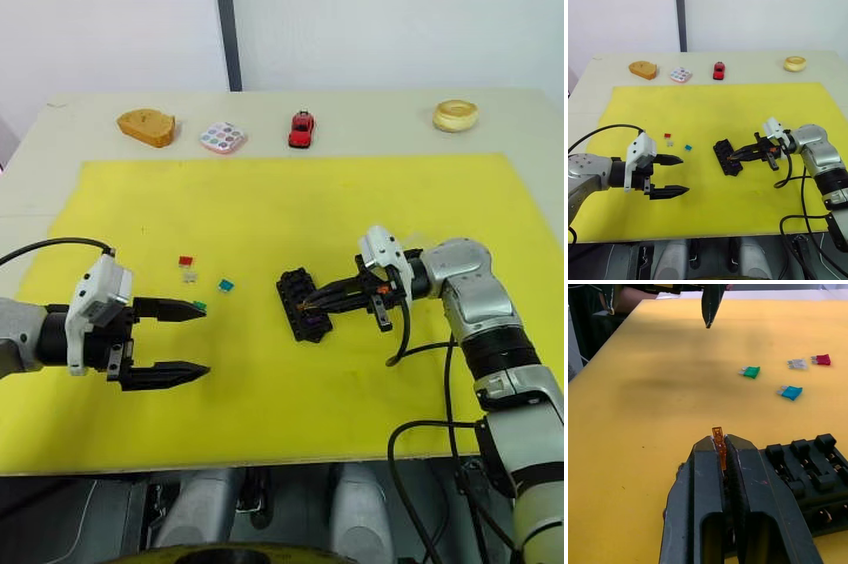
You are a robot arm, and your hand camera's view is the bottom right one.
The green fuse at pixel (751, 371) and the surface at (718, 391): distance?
about 4.4cm

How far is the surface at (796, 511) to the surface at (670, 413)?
about 15.2cm

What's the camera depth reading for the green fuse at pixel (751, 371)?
about 24.1cm

